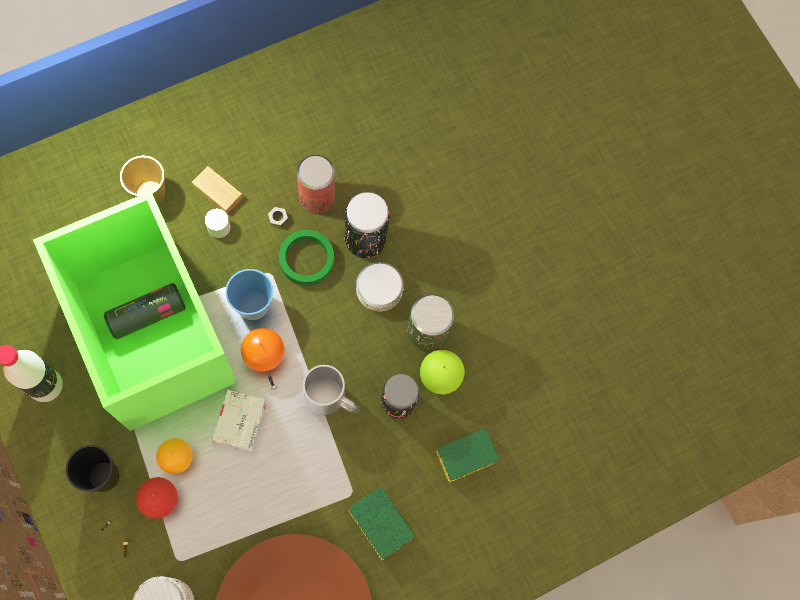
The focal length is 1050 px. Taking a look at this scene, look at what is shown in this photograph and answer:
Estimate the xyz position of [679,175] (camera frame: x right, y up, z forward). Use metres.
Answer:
(0.536, 0.239, 2.016)

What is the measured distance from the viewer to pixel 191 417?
1.830 meters

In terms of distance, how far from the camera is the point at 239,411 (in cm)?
181.1

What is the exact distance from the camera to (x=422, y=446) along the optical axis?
6.035 ft

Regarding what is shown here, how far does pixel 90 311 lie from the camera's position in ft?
6.132

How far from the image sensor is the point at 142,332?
6.115ft

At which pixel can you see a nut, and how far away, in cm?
[274, 213], 193.5 cm

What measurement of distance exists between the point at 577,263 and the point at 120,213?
825 millimetres

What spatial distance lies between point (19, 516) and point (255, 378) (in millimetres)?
821

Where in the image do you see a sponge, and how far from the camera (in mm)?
(381, 523), 1767 mm

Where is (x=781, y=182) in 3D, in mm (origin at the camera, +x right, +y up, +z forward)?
(735, 227, 2025)

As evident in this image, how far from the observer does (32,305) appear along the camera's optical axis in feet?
6.132

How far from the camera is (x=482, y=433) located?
5.975 ft

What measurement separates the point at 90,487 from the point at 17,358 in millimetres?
268

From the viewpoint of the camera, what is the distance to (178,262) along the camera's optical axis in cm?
167.8

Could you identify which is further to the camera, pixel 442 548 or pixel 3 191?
pixel 3 191

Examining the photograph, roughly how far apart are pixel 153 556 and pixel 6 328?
0.482m

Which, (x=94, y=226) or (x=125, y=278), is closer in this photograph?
(x=94, y=226)
